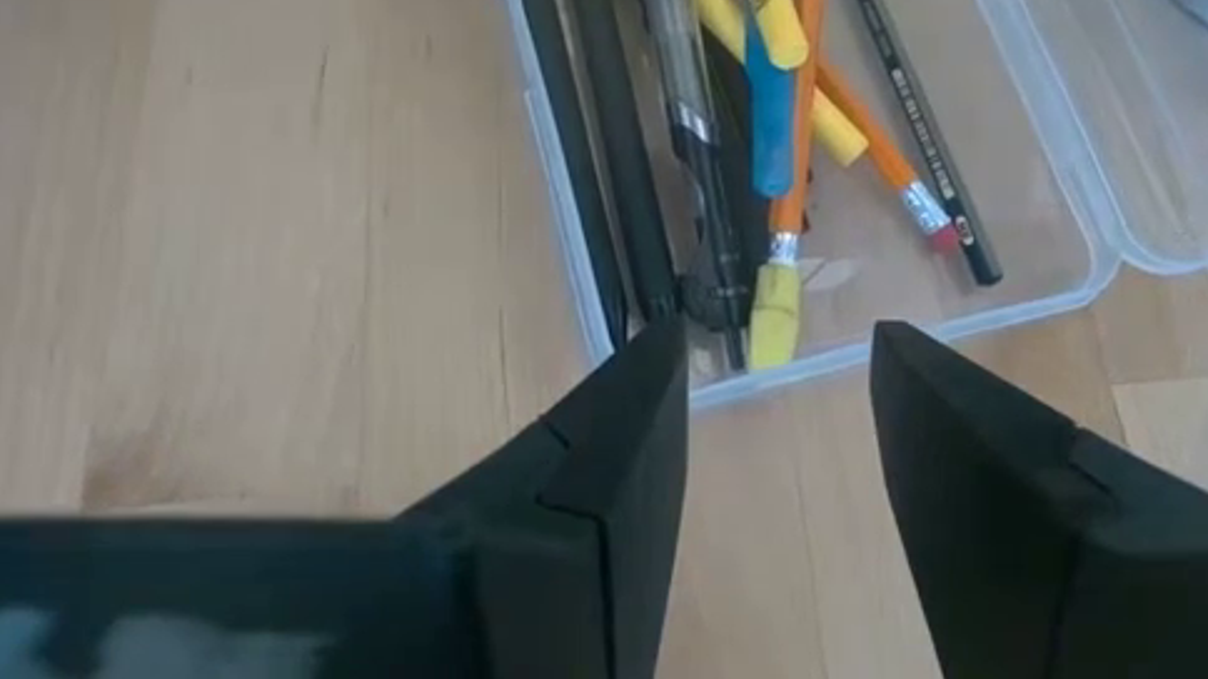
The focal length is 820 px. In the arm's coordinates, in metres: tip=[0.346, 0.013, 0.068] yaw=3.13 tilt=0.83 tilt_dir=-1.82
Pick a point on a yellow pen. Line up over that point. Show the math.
Yellow pen: pixel (784, 36)
Spot straight below the gripper: (669, 472)
Gap right in the picture ≈ 0.016 m
Gap up in the picture ≈ 0.091 m
Picture right, in the arm's axes = (cos(yaw), sin(yaw)) = (cos(3.13), sin(3.13)) = (-1.000, 0.012)
Picture up, in the arm's axes = (-sin(yaw), cos(yaw)) = (-0.012, -1.000)
Move = gap right × picture right + gap up × picture up = 0.016 × (-1.000, 0.012) + 0.091 × (-0.012, -1.000) = (-0.017, -0.091) m
Target = tip + move = (0.346, 0.013) + (-0.017, -0.091) = (0.329, -0.078) m
Length of the move = √((-0.017)² + (-0.091)²) = 0.093 m
Already lined up (within 0.02 m)? 0.093 ≥ 0.02, so no
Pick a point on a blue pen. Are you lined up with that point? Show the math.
Blue pen: pixel (772, 83)
Spot straight below the gripper: (669, 472)
Gap right in the picture ≈ 0.016 m
Gap up in the picture ≈ 0.084 m
Picture right, in the arm's axes = (cos(yaw), sin(yaw)) = (cos(3.13), sin(3.13)) = (-1.000, 0.012)
Picture up, in the arm's axes = (-sin(yaw), cos(yaw)) = (-0.012, -1.000)
Move = gap right × picture right + gap up × picture up = 0.016 × (-1.000, 0.012) + 0.084 × (-0.012, -1.000) = (-0.017, -0.084) m
Target = tip + move = (0.346, 0.013) + (-0.017, -0.084) = (0.329, -0.071) m
Length of the move = √((-0.017)² + (-0.084)²) = 0.086 m
Lined up (within 0.02 m)? 0.086 ≥ 0.02, so no
